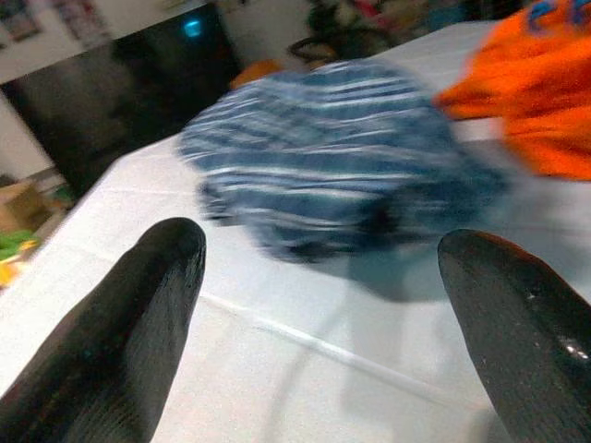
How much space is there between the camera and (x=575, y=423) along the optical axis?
2.32 inches

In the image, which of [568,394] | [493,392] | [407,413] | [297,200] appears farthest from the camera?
[297,200]

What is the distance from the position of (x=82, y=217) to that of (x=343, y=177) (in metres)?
0.441

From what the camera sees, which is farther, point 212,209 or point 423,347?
point 212,209

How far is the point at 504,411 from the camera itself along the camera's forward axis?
0.076 m

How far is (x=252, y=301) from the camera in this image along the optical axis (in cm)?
23.0

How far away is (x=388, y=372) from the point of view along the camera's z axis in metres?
0.161

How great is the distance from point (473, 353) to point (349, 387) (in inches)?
3.35

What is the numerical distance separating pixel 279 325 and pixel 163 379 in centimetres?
13.6

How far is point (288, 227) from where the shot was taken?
18.5cm

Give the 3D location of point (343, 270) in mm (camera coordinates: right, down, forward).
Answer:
(26, 29, 225)

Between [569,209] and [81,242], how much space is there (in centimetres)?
45.4

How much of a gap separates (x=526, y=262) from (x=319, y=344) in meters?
0.130

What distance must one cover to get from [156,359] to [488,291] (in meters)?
0.067

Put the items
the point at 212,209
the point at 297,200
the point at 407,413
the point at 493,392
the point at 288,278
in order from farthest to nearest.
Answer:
the point at 212,209, the point at 288,278, the point at 297,200, the point at 407,413, the point at 493,392

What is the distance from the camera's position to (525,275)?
0.069m

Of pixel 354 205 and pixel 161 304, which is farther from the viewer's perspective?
pixel 354 205

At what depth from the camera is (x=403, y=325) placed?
17.8 centimetres

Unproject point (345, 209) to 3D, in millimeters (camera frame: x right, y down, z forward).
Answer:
(21, -6, 171)

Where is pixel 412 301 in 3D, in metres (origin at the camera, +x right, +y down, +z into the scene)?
(0.056, 0.039, 0.188)

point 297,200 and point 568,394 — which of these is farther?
point 297,200

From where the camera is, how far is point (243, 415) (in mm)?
168

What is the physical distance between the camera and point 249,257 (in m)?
0.270
